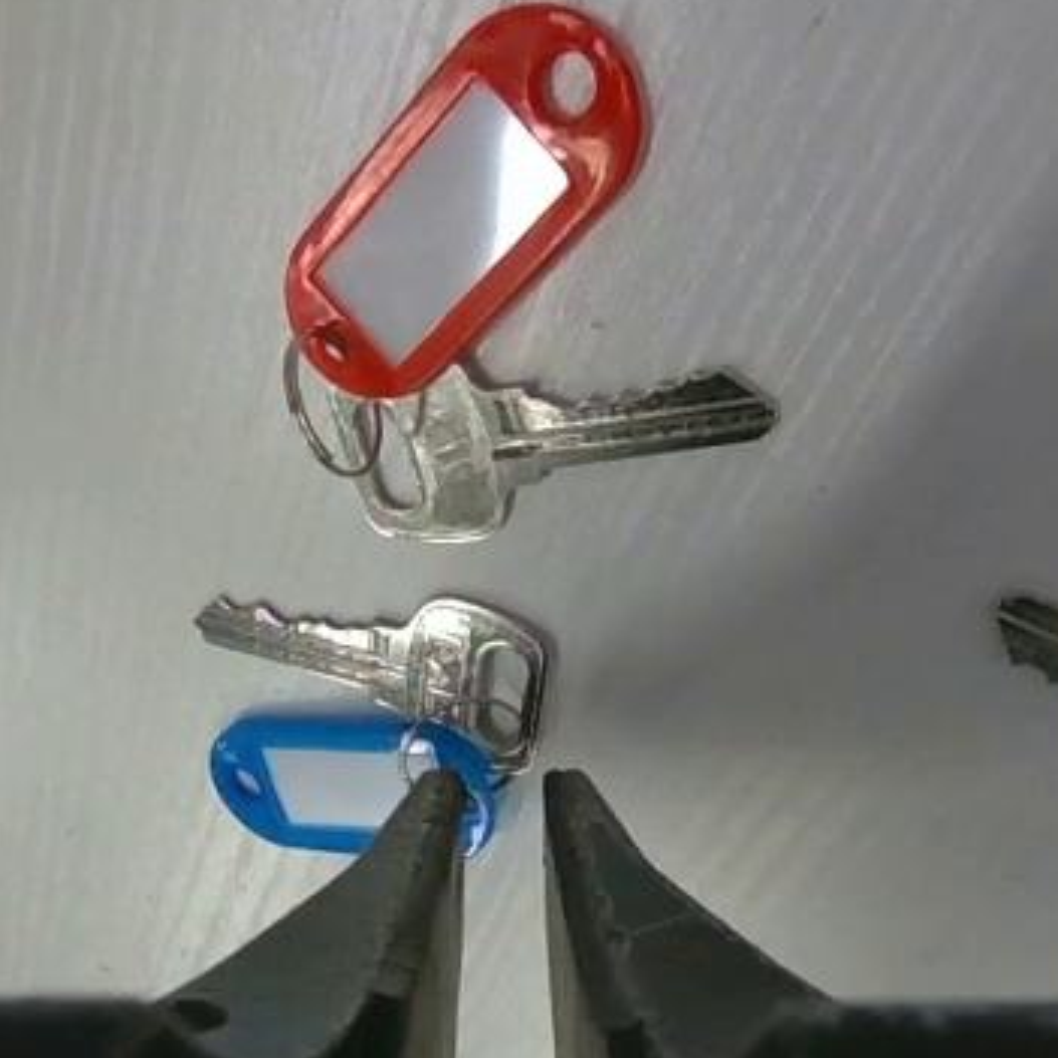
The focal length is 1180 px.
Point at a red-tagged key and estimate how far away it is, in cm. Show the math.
Location: (522, 140)
Endpoints: (320, 368), (610, 37)
Size in the image = √((610 − 320)² + (368 − 37)²) = 440 px
Actual size ≈ 4.9 cm
Depth = focal length × actual size / size in the image = 1180 × 4.9 / 440 = 13.1 cm
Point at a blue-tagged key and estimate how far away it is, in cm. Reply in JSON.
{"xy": [314, 782], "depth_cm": 17.6}
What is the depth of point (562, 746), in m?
0.160
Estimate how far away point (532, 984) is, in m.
0.184
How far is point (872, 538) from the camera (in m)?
0.131
